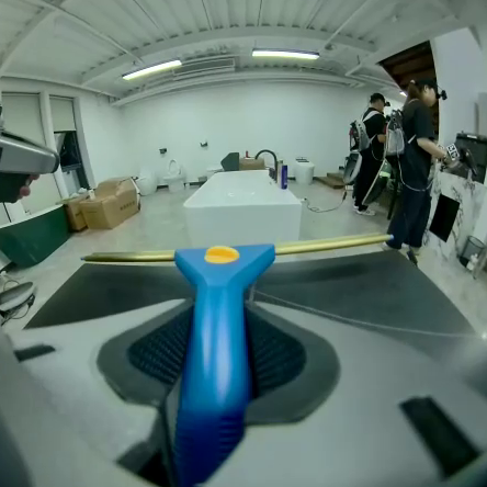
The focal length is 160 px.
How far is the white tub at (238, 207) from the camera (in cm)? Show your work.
Physical span ≈ 70.7 cm
Edges: (186, 211), (300, 204)
Span in the image = √((300 - 186)² + (211 - 204)²) = 114 px
Distance from the camera = focal length · physical span / span in the image = 160 · 70.7 / 114 = 99.2 cm
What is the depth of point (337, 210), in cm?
215.9
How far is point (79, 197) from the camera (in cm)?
214.6
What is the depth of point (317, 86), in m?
2.906
